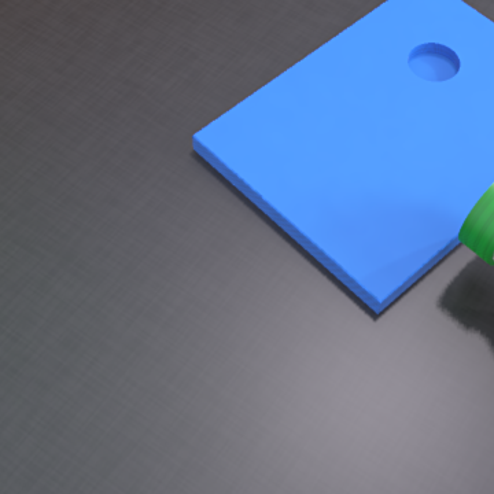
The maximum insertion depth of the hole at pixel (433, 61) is 0.2 inches.
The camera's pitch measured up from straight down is 32 deg.
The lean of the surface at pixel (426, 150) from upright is 90 deg.
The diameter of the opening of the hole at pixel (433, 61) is 0.8 inches.
